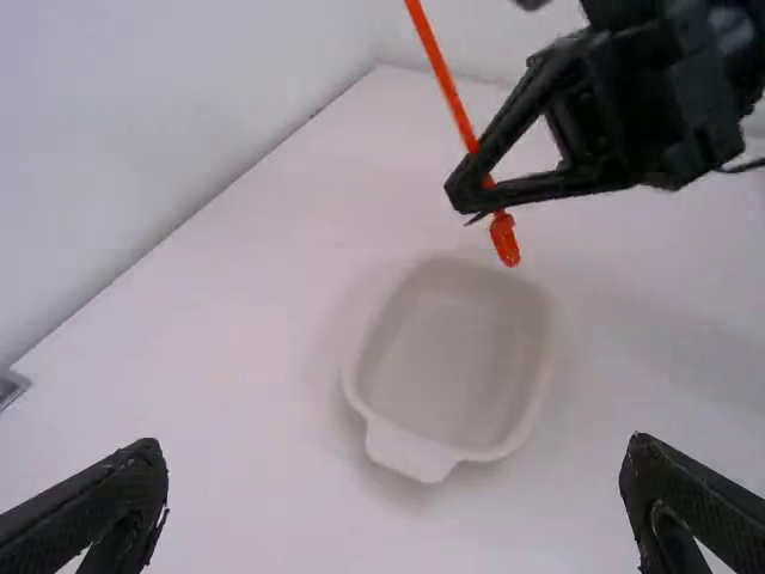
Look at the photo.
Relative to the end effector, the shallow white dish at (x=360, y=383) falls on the left.
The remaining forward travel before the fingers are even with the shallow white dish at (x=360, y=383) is twenty-three centimetres.
